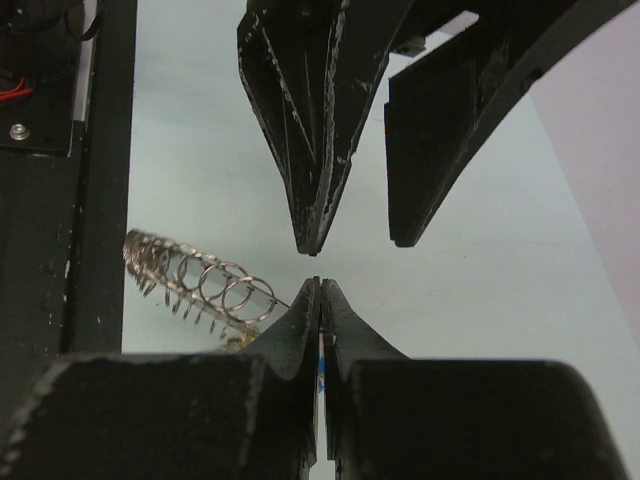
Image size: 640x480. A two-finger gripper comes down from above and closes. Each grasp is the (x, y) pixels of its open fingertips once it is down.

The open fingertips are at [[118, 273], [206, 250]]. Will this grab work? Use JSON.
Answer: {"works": true}

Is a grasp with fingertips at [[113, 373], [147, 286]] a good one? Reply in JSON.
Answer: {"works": false, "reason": "finger_hits_object"}

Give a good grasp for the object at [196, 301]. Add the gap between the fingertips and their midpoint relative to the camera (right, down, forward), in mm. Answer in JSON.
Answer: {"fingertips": [[145, 314], [198, 233]], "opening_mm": 86, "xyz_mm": [-131, 25, 338]}

